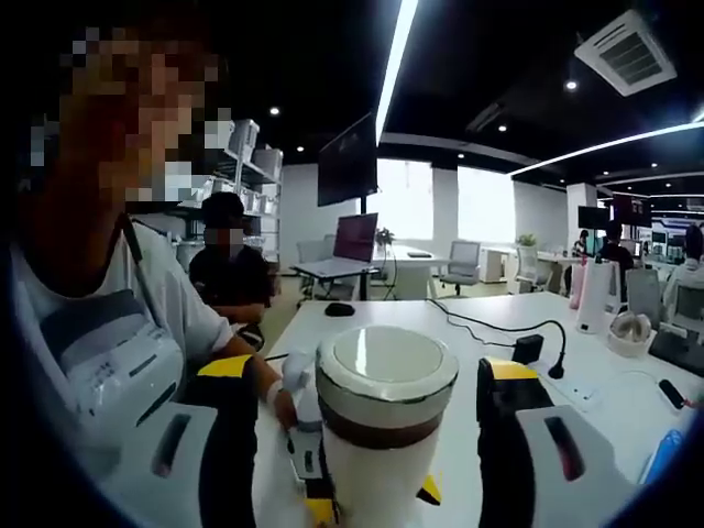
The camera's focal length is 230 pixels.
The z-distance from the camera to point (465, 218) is 192.3 in.
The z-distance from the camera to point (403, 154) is 186.4 in.
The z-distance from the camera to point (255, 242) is 108.8 in.
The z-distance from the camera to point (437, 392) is 2.6 in.
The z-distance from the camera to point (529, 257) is 110.9 in.
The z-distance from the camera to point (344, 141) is 40.8 in.
